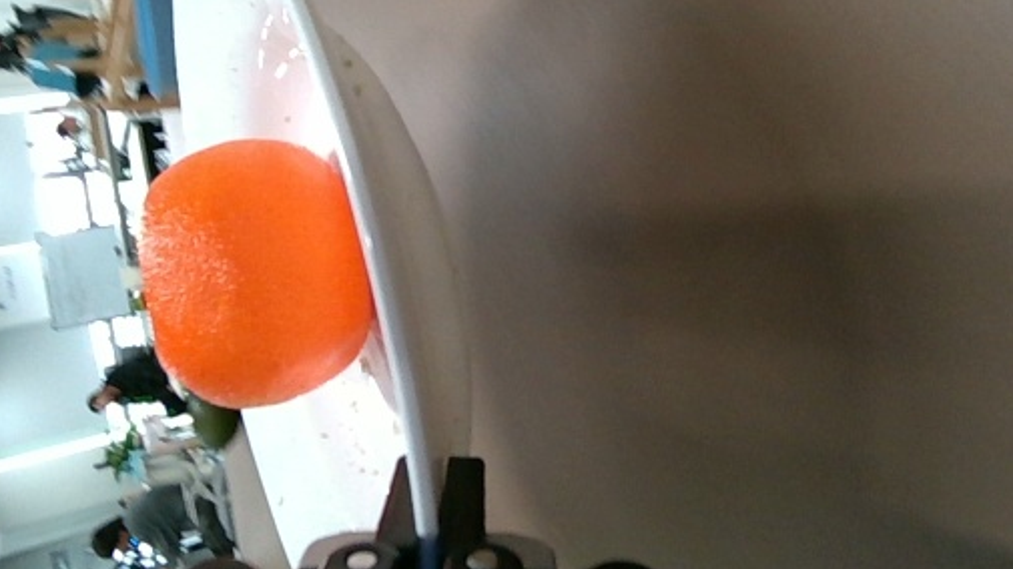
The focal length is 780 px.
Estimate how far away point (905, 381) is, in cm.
15.3
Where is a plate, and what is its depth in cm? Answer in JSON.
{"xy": [265, 71], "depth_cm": 24.3}
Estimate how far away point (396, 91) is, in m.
0.369
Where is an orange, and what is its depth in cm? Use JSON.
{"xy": [257, 289], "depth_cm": 18.0}
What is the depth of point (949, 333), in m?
0.144
